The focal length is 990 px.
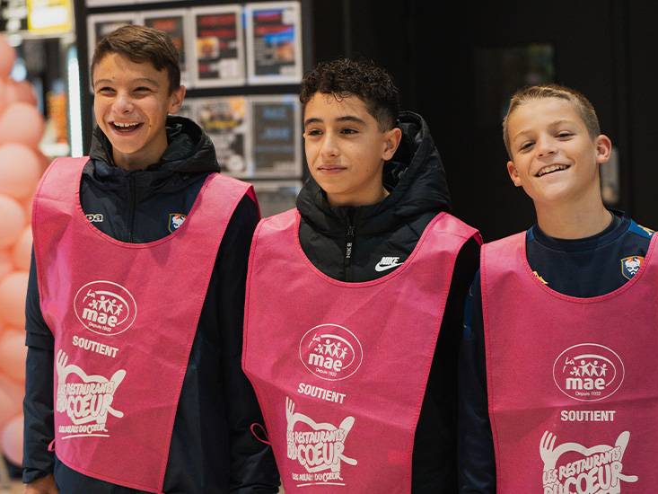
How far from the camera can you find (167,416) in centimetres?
216

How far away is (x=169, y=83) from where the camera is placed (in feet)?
7.64

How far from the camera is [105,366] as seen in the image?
220 cm

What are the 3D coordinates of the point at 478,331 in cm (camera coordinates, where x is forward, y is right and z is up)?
(209, 32, -18)

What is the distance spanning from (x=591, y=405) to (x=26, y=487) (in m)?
1.28

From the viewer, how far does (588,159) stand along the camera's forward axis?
2074mm

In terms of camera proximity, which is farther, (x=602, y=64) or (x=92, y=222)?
(x=602, y=64)

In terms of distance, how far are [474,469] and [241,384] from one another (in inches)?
21.4

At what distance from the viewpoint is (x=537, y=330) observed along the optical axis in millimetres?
2034

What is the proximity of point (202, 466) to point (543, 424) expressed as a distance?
0.74 m

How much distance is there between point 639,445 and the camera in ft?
6.43

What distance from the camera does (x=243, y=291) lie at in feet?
7.45

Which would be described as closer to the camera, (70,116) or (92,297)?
(92,297)

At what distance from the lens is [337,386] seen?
208cm

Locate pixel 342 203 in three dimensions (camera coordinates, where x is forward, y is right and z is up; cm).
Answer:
(224, 3, 10)

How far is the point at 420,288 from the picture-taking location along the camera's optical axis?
209cm

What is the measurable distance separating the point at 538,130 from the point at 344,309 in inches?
22.1

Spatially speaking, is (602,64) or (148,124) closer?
(148,124)

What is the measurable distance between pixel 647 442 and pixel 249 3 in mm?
3014

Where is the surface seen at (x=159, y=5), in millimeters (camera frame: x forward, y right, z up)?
(4523, -780, 1108)

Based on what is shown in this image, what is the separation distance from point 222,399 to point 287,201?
90.9 inches
